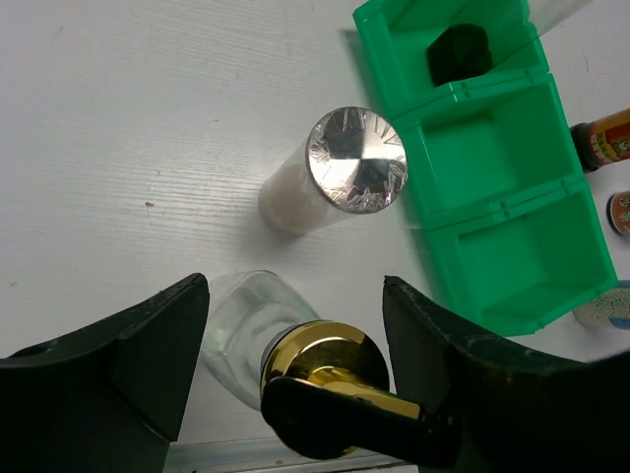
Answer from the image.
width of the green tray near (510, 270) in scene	118mm
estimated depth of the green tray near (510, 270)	466mm
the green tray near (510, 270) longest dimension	188mm
